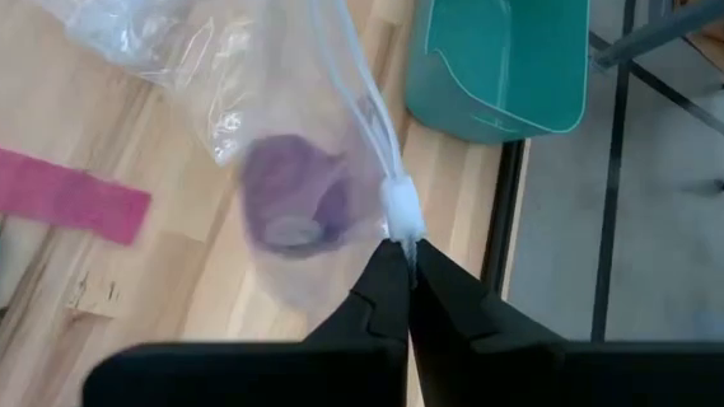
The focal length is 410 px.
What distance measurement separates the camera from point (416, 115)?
496 mm

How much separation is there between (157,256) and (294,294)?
134 mm

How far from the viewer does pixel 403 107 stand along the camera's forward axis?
1.665 ft

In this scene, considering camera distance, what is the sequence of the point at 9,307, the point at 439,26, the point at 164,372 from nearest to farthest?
the point at 164,372 → the point at 9,307 → the point at 439,26

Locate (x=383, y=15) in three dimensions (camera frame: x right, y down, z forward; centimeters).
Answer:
(2.8, -23.8, 51.7)

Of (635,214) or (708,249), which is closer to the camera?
(635,214)

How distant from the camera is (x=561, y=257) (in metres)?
1.57

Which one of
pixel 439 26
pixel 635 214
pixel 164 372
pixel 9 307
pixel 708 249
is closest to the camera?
pixel 164 372

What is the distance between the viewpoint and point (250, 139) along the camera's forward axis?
1.303 feet

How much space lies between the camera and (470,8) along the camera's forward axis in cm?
56.9

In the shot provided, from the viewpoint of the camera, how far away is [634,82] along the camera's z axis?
6.232 feet

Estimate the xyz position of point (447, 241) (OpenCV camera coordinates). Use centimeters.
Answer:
(10.3, 4.5, 50.0)

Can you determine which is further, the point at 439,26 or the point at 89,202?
the point at 439,26

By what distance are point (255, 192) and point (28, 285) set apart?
199mm

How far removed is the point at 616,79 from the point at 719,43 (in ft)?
1.50

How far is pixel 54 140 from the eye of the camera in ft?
1.18

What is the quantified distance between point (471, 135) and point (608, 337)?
1512mm

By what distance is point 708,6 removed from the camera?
119.9 centimetres

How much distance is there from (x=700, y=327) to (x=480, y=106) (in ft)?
6.82

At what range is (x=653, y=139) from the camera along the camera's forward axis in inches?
74.37

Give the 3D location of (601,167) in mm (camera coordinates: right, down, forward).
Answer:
(1011, -154, 1724)

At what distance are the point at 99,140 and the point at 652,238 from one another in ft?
6.81

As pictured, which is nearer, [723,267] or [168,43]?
[168,43]
